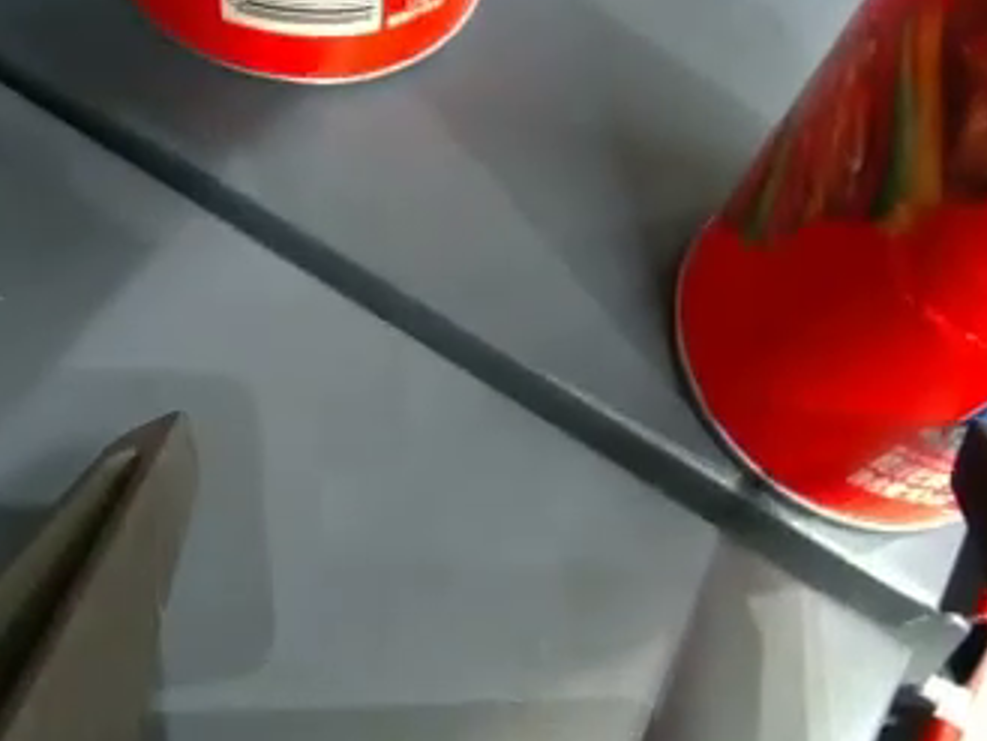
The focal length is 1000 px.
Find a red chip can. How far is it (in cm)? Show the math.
Position in the image: (301, 10)
Opposite edges: (148, 12), (469, 12)
Span in pixels = 469 - 148 = 321 px
Real span: about 5.5 cm
Depth = focal length * real span / span in pixels = 1000 * 5.5 / 321 = 17.1 cm
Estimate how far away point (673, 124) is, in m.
0.18
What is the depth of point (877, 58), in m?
0.12
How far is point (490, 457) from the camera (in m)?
0.16
